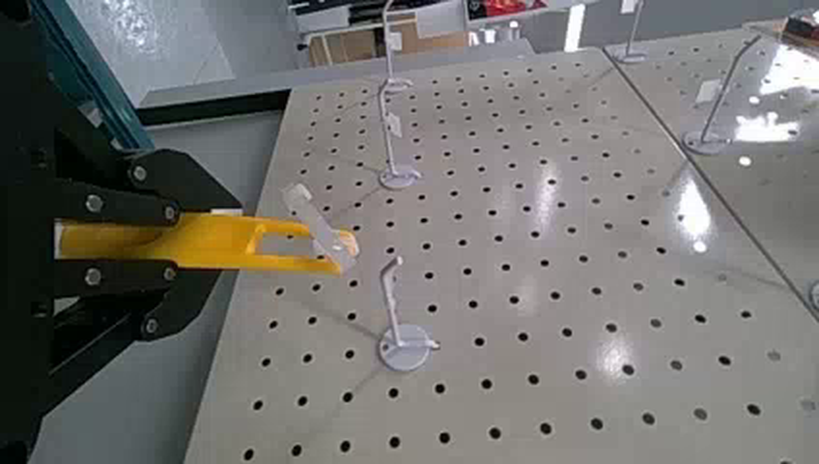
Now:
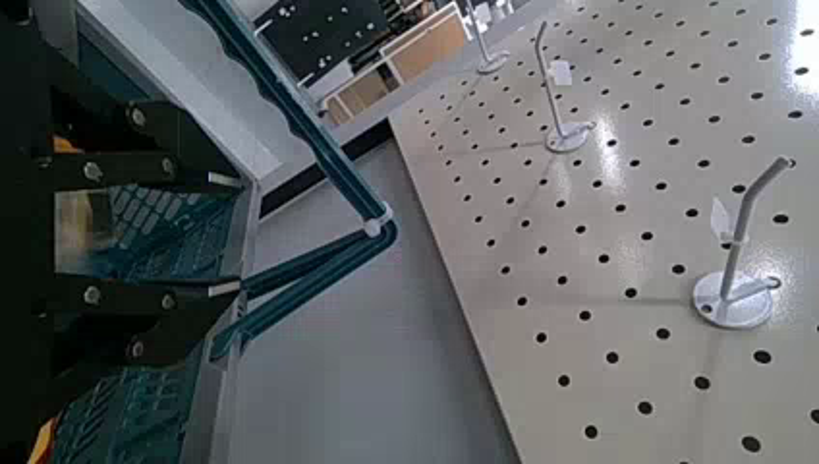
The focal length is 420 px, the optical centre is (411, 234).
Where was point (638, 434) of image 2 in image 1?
[285, 417]
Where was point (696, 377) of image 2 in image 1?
[346, 392]
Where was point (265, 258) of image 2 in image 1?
hidden
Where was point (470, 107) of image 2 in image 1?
[353, 115]
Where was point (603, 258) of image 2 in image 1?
[353, 283]
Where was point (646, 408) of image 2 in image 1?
[302, 401]
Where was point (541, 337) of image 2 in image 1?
[273, 324]
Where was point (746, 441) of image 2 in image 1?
[343, 443]
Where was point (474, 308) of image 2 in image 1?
[244, 282]
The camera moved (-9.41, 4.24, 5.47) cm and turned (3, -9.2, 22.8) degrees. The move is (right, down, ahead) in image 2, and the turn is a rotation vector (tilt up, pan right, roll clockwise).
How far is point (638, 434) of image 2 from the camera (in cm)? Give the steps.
Match in image 1: (285, 417)
Lens distortion: small
Without the rotation = (285, 417) rotated by (-3, 9.2, -22.8) degrees = (436, 461)
Shift in x = 436 − 638 = -202 px
Pixels from centre = 436 − 411 = 25 px
Depth = (focal length × move right − pixels from centre × move ahead) / shift = (420 × (-9.41) − 25 × 5.47) / (-202) = (-3952.2 − 136.75) / (-202) = -4088.95 / (-202) = 20.2 cm
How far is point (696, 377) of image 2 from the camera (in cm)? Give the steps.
Match in image 1: (346, 392)
Lens distortion: small
Without the rotation = (346, 392) rotated by (-3, 9.2, -22.8) degrees = (483, 417)
Shift in x = 483 − 696 = -213 px
Pixels from centre = 483 − 411 = 72 px
Depth = (focal length × move right − pixels from centre × move ahead) / shift = (420 × (-9.41) − 72 × 5.47) / (-213) = (-3952.2 − 393.84) / (-213) = -4346.04 / (-213) = 20.4 cm
